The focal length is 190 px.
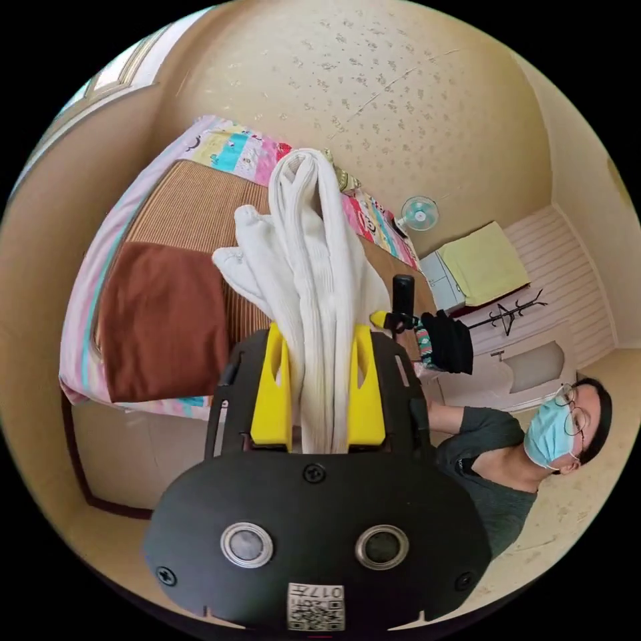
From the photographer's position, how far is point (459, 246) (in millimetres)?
2046

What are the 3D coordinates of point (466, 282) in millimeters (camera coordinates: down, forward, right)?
(-583, 1976, 1825)

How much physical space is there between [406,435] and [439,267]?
2803 millimetres

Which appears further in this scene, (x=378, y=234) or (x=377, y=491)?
(x=378, y=234)

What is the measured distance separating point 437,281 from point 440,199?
1.073m

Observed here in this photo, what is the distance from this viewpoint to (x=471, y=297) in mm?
1937

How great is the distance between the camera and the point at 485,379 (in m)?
2.018

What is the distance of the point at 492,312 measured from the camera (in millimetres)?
1960

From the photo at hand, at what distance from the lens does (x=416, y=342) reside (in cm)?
110.4

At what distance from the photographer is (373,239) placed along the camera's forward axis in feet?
4.046

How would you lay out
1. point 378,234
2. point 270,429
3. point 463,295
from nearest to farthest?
1. point 270,429
2. point 378,234
3. point 463,295

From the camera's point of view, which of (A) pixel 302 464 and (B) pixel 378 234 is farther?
(B) pixel 378 234

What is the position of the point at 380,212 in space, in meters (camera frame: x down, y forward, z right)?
(-1.089, 1.554, 0.540)

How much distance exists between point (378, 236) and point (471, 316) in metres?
1.942

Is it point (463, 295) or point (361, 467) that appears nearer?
point (361, 467)

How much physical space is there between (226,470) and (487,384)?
3117mm

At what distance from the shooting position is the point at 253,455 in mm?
50

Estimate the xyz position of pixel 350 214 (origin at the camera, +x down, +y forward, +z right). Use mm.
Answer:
(-798, 1184, 189)

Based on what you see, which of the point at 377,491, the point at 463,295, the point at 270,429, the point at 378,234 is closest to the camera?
the point at 377,491

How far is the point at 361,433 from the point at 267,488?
0.127 ft

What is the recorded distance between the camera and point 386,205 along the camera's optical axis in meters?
1.659

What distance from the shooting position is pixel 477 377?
2.101 m
